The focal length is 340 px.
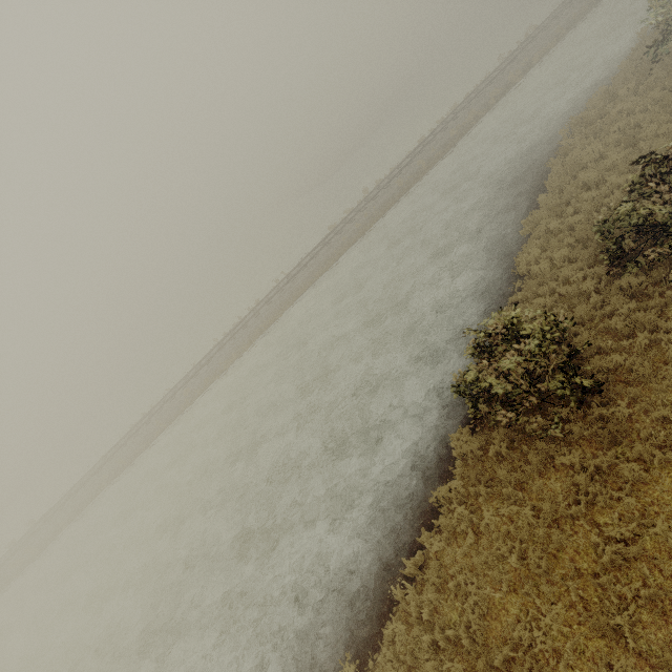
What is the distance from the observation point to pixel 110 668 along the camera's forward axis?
43.6ft

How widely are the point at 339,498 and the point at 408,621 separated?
13.8ft

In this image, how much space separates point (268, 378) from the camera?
2131cm

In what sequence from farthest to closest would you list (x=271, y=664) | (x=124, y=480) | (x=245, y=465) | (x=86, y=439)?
(x=86, y=439), (x=124, y=480), (x=245, y=465), (x=271, y=664)

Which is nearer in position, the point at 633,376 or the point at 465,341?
the point at 633,376

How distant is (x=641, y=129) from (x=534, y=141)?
6.37m

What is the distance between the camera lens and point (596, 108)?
16062 mm

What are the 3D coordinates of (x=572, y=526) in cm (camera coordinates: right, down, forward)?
(461, 371, 654)

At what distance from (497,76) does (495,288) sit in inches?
1087

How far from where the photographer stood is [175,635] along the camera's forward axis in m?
12.2

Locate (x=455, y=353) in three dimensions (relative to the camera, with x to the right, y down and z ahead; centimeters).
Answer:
(433, 63, 1220)

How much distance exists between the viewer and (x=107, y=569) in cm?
1892

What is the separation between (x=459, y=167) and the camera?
23.6m

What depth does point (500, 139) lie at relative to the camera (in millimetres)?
22250

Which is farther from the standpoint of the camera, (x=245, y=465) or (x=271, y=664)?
(x=245, y=465)

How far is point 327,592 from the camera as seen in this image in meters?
9.41

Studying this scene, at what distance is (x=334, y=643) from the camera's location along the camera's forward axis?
835 cm

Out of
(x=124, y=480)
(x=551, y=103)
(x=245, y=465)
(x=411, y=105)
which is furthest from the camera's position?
(x=411, y=105)

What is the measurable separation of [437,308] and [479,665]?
11413 mm

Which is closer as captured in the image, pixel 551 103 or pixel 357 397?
pixel 357 397

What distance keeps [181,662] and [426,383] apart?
12.5 m
